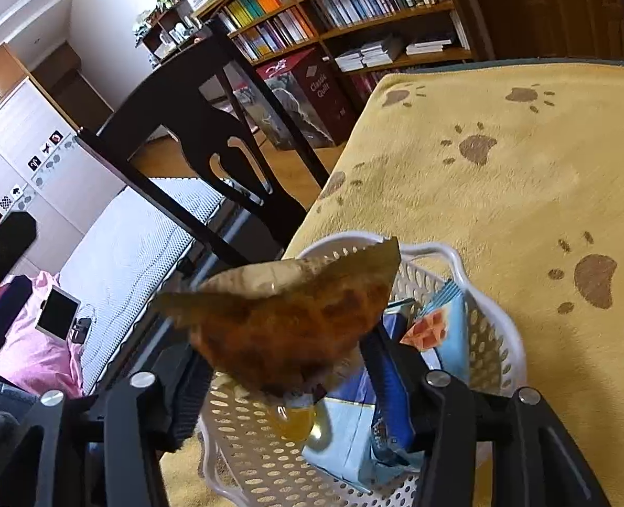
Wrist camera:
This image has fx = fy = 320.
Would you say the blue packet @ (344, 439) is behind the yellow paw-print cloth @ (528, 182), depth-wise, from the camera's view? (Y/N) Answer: N
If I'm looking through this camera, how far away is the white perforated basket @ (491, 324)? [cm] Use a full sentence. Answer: The camera is separated from the white perforated basket @ (491, 324) by 13.4 centimetres.
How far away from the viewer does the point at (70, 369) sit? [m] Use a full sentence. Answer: Looking through the camera, the point at (70, 369) is about 1.020 metres away.
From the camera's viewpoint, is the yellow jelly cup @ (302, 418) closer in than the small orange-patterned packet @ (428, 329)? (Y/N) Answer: N
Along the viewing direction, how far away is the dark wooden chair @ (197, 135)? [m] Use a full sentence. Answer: In camera coordinates, the dark wooden chair @ (197, 135) has a depth of 0.626 metres.
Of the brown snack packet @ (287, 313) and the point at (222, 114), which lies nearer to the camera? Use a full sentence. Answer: Comparing the brown snack packet @ (287, 313) and the point at (222, 114), the smaller distance from the camera belongs to the brown snack packet @ (287, 313).
